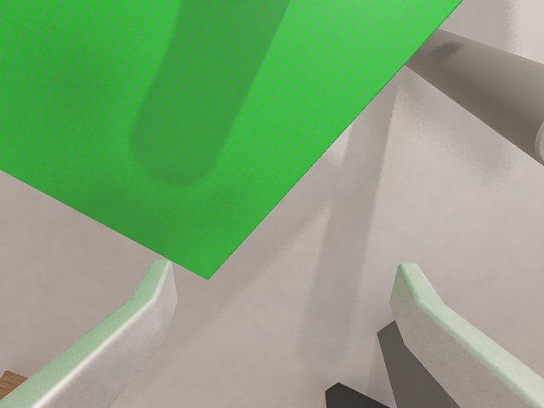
Q: For the fingers to point straight at the spot at (x=400, y=36), how much horizontal and vertical travel is needed?
A: right 11.5 cm; up 5.6 cm
Q: Which way is the spot at (x=212, y=270) from the fingertips, left or right, and how far?
A: left 8.6 cm
Q: Where does the spot at (x=344, y=116) sit laterally compared with the fingertips?
A: right 7.1 cm
Q: how far do I still have to push forward to be even with the spot at (x=400, y=36)
A: approximately 27.2 cm
Q: Along the approach direction, how far is the spot at (x=212, y=270) past the fingertips?
A: approximately 28.7 cm
Q: From this vantage point, how far off is the spot at (x=344, y=116)?
A: approximately 38.0 cm
